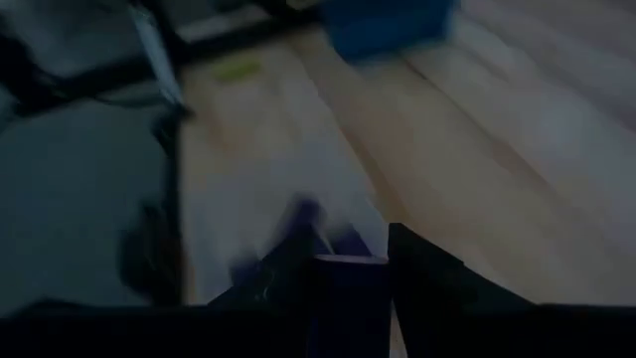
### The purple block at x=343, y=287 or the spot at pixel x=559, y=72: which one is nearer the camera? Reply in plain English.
The purple block at x=343, y=287 is in front.

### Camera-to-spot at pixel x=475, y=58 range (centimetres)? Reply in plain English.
Looks like 43.5 cm.

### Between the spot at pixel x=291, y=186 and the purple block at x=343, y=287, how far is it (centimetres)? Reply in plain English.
Roughly 24.6 cm in a straight line.

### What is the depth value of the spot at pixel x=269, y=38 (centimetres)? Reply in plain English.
About 59.3 cm from the camera.

